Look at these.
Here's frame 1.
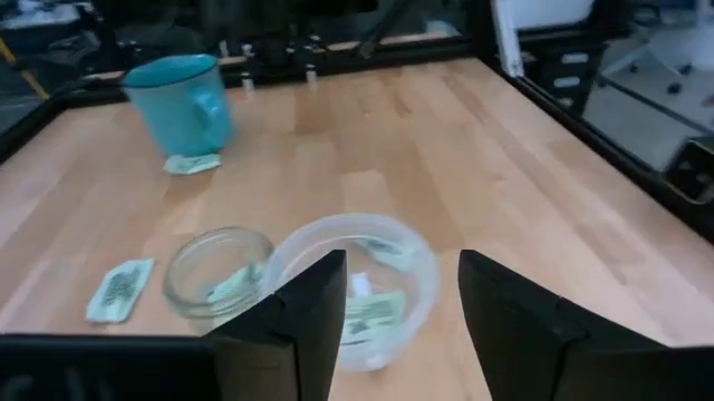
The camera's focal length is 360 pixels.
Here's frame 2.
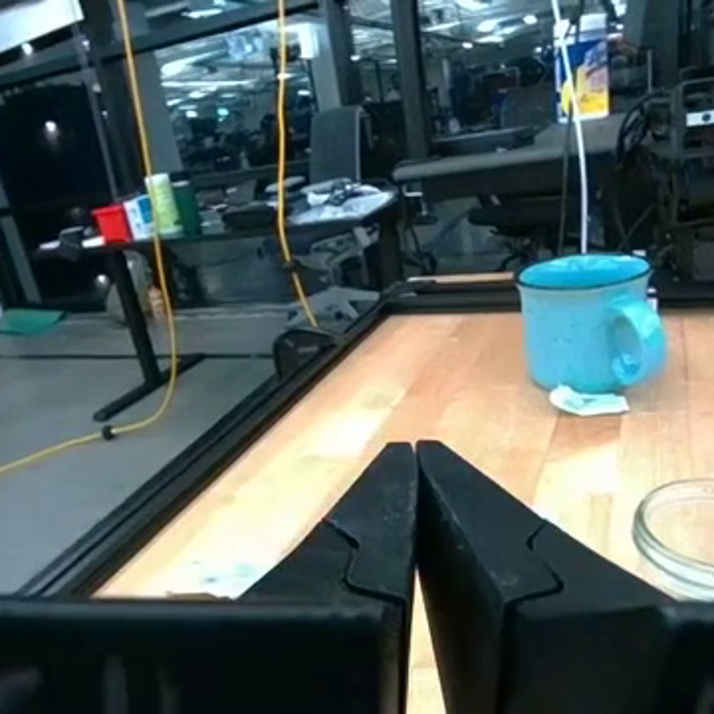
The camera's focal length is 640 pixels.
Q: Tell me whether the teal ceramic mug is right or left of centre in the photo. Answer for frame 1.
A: left
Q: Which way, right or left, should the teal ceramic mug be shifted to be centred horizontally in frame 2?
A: left
